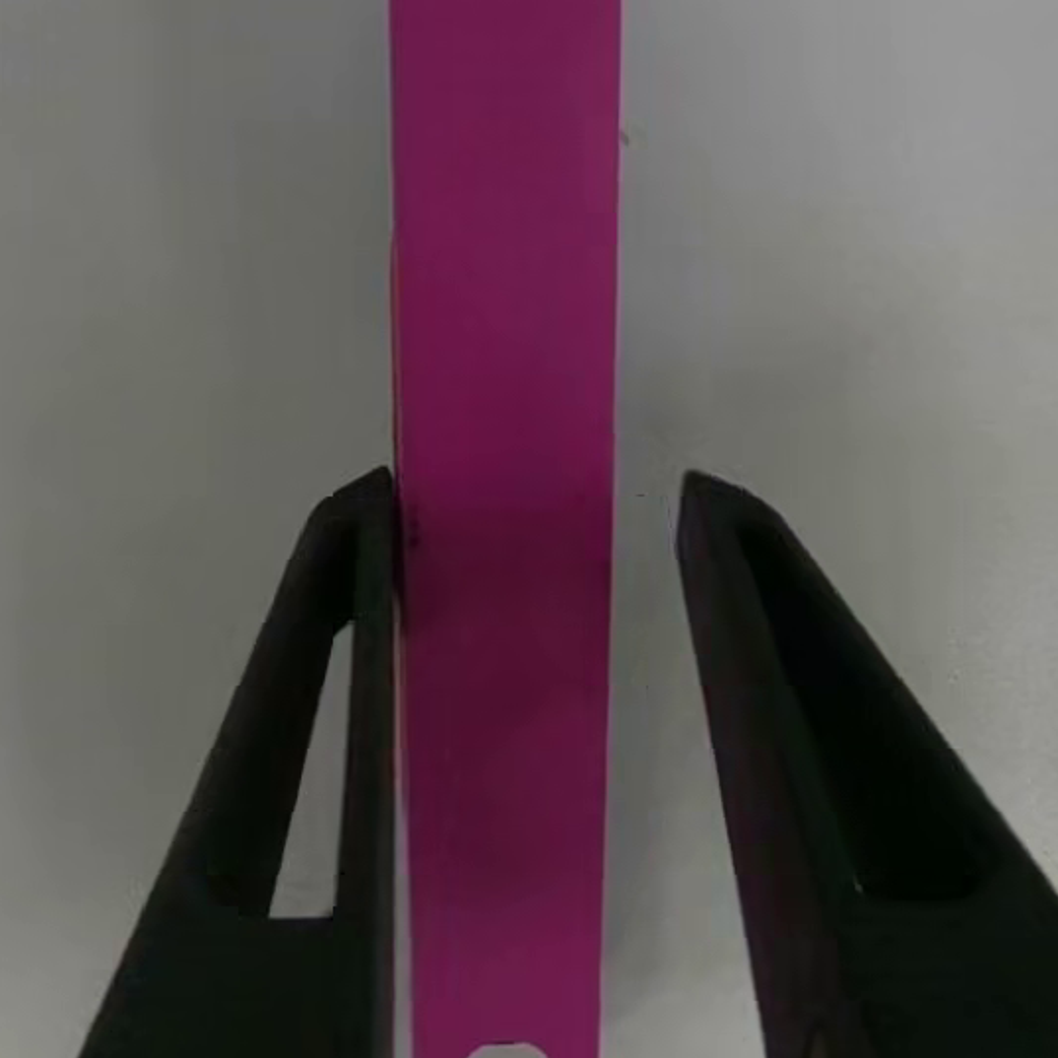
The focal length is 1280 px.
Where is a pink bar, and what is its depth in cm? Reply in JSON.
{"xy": [499, 20], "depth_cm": 10.4}
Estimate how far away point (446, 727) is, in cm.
12.0
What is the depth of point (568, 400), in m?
0.11
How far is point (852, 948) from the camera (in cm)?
7.5
